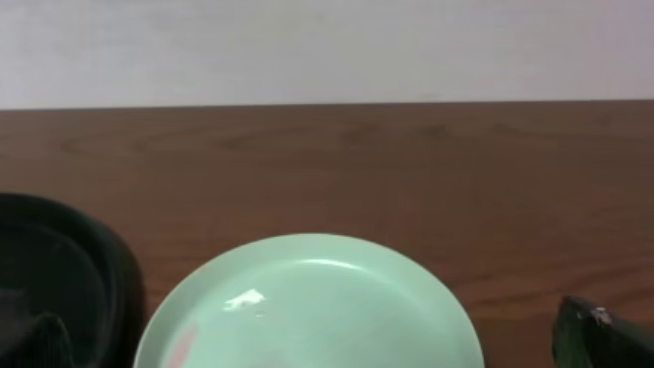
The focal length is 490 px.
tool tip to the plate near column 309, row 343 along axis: 15.1 cm
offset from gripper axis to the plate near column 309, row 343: right 0.7 cm and down 14.6 cm
